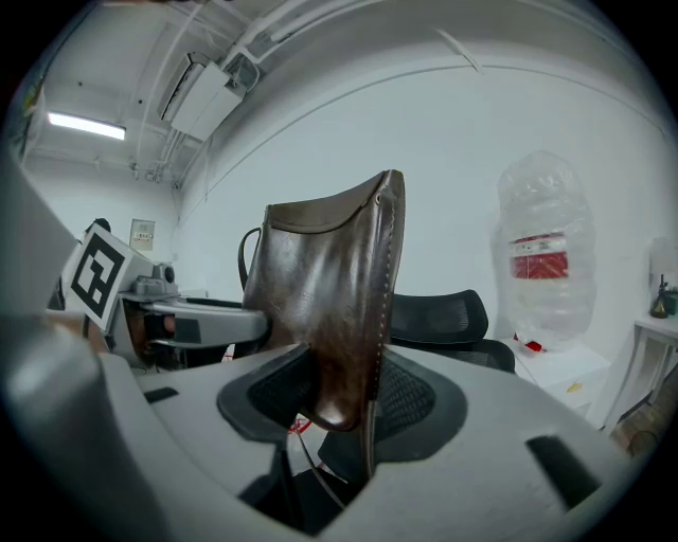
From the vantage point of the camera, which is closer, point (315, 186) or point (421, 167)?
point (421, 167)

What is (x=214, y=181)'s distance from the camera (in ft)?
4.58

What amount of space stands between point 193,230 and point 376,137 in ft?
7.84

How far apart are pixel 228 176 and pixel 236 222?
0.62 metres

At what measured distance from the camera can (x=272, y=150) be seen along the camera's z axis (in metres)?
0.92

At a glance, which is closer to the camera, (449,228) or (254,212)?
(449,228)

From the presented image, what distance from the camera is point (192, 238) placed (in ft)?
5.47

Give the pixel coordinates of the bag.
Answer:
(329, 281)

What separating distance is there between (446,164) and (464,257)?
0.35 meters

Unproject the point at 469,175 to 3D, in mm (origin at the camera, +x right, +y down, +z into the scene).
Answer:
(462, -330, 434)

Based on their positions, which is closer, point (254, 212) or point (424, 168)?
point (424, 168)

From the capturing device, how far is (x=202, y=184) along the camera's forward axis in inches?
62.75

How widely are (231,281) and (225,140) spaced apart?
1.84 metres

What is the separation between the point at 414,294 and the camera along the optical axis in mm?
526

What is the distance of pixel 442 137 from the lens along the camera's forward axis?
0.47 metres

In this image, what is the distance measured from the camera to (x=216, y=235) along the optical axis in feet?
4.12

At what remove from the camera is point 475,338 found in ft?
0.91

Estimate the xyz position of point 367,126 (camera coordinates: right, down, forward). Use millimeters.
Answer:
(126, -674, 616)
